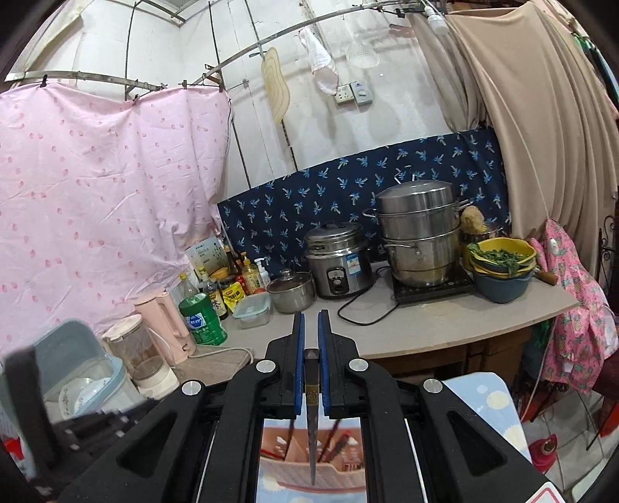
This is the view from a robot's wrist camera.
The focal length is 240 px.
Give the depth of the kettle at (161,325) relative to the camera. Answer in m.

0.639

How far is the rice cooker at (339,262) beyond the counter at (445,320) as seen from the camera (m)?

0.258

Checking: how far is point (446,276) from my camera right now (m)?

0.704

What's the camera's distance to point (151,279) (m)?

0.791

